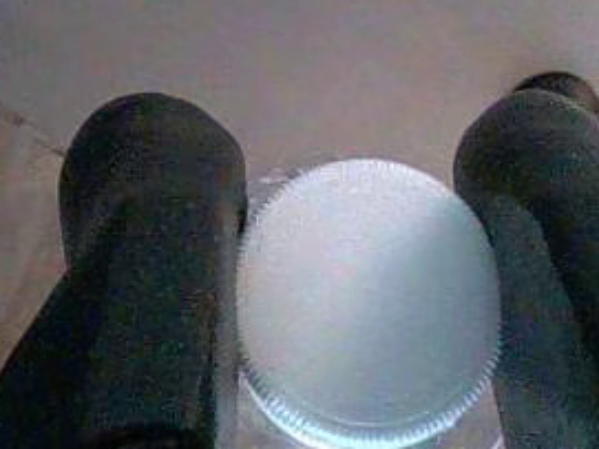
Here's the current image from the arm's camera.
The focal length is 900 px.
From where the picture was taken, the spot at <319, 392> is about 83 mm away.
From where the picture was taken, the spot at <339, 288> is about 86 mm away.
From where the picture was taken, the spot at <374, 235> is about 89 mm away.
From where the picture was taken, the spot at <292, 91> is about 667 mm away.
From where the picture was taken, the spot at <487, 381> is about 88 mm away.
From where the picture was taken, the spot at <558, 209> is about 80 mm away.
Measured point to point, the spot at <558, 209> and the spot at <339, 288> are 21 mm apart.
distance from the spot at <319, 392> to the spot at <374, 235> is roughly 16 mm
